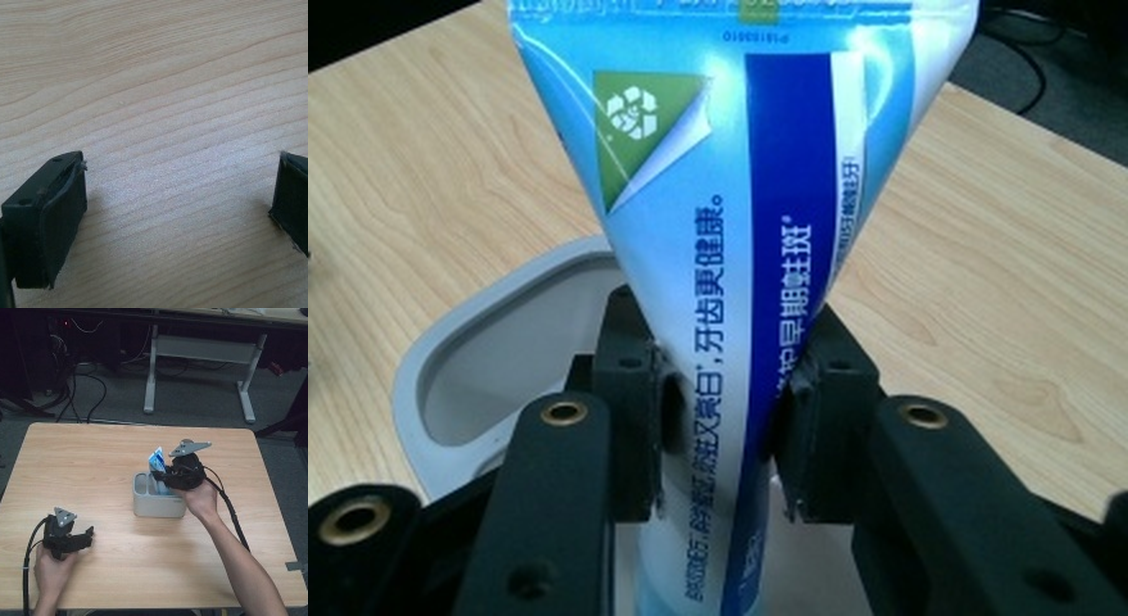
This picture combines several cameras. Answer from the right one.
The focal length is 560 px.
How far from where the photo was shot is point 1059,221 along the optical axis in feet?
1.019

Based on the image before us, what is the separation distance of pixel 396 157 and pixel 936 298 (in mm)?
320

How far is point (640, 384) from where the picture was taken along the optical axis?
0.248ft

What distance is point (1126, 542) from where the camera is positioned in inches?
2.41

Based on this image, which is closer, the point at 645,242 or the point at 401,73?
the point at 645,242

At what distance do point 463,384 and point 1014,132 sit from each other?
1.137 feet

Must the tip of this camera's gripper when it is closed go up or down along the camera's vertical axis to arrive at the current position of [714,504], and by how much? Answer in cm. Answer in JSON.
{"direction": "down", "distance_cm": 2.4}

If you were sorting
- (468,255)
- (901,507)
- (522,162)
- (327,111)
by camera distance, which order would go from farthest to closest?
(327,111)
(522,162)
(468,255)
(901,507)

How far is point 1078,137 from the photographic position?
1342 millimetres

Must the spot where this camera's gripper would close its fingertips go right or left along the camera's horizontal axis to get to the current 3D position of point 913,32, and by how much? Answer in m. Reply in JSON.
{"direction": "right", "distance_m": 0.025}

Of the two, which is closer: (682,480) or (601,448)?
(601,448)

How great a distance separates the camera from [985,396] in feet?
0.824

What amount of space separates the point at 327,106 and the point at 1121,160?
1504 millimetres

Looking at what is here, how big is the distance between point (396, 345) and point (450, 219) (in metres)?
0.080

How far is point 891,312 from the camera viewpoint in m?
0.274

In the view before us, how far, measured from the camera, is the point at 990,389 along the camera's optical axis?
253mm

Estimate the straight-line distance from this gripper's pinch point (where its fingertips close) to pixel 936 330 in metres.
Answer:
0.187

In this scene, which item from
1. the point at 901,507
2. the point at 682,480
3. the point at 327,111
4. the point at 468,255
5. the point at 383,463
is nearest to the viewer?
the point at 901,507

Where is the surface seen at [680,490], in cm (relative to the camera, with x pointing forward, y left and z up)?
(8.7, 0.6, -2.9)

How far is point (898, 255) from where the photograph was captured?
0.294 m

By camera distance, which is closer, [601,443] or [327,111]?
[601,443]

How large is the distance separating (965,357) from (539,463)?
23.9 centimetres

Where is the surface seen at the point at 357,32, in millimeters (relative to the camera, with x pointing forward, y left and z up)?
(529, 365, 280)

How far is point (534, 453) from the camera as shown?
0.208 feet

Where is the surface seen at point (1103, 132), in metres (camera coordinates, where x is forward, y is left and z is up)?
(1.356, -0.878, 0.403)

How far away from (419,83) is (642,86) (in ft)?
1.265

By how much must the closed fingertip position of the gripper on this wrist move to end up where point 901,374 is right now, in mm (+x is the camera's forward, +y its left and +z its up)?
(143, -83, -23)
